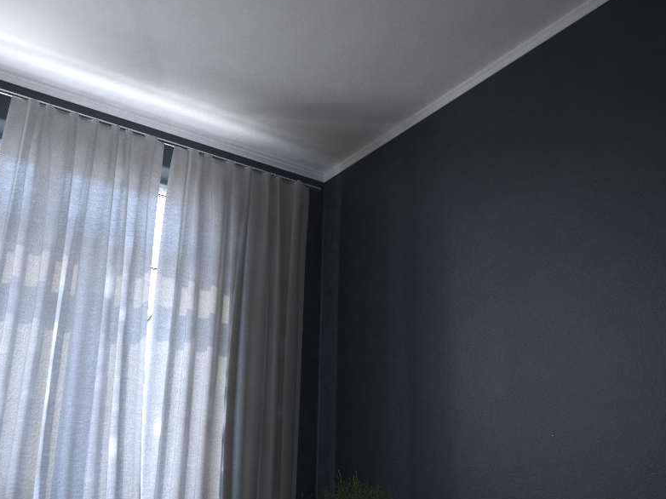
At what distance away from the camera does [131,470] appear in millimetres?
3640

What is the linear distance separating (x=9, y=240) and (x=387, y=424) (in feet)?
7.01

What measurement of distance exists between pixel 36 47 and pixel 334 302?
222cm

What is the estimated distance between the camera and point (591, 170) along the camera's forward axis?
3275 mm

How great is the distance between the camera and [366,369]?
4308 mm

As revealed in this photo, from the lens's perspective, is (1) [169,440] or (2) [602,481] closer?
(2) [602,481]

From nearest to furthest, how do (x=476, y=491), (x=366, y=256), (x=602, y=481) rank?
(x=602, y=481)
(x=476, y=491)
(x=366, y=256)

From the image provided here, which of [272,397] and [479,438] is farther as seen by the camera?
[272,397]

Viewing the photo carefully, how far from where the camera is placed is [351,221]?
479cm

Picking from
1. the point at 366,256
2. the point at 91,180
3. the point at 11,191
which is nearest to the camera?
the point at 11,191

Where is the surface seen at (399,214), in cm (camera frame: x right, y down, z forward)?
(39, -20, 437)

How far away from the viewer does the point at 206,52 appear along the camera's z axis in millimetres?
3917

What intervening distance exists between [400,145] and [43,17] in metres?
2.05

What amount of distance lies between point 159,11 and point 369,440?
2.47m

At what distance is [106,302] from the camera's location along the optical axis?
152 inches

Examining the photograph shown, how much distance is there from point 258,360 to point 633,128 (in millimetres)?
2288

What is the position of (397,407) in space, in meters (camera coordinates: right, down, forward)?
(0.34, 0.84, 4.00)

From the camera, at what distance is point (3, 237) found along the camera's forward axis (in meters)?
3.65

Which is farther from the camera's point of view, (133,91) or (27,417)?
(133,91)

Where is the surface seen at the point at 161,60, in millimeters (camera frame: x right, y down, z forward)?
(-900, -992, 3988)

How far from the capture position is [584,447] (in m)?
2.99

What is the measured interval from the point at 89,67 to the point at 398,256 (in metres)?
1.97

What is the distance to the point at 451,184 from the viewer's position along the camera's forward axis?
13.3 ft
